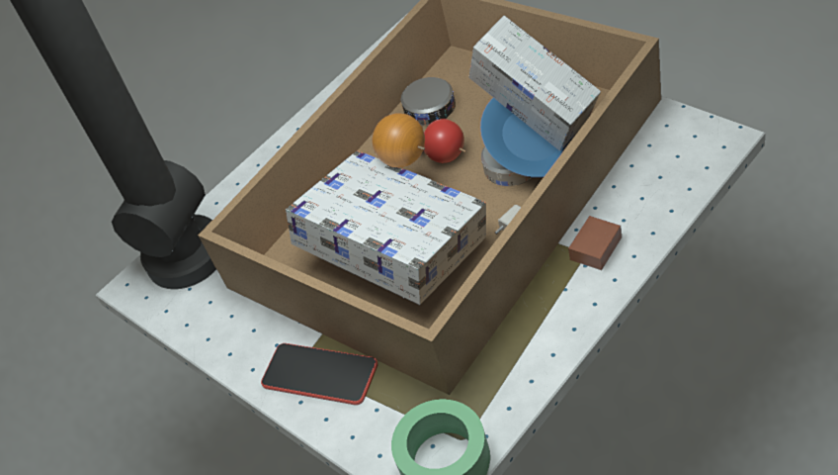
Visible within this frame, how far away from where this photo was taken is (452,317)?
4.264 ft

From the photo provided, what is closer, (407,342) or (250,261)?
(407,342)

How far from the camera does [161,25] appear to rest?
10.524 ft

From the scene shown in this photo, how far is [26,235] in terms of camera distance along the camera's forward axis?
2.711 meters

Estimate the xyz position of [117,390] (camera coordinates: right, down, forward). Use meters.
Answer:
(-0.659, 0.333, 2.319)

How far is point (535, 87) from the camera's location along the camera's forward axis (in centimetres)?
147.3

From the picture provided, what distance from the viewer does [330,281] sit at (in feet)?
5.015

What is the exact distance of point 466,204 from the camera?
145.0 centimetres

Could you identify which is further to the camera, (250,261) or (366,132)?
(366,132)

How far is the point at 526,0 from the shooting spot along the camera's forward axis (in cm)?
292.7

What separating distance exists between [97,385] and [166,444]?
0.837 ft

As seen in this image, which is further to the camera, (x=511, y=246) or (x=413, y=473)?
(x=511, y=246)

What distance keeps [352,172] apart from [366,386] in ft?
1.029

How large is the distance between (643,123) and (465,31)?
1.157 feet

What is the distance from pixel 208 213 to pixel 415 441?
1.882ft

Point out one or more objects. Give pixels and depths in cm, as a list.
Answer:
- can [428,100]: 169.0 cm
- box [387,225]: 142.3 cm

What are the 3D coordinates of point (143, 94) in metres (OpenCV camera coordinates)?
(-0.777, -0.403, 2.999)

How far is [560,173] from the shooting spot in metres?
1.424
